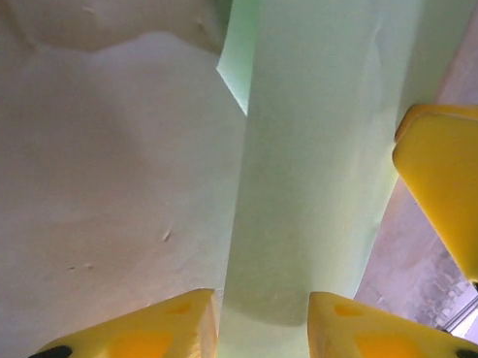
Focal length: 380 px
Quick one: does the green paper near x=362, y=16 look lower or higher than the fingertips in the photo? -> higher
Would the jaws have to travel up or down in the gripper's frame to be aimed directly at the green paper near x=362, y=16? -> up
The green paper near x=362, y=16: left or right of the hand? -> right
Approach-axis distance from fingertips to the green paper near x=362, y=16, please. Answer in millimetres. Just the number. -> 26
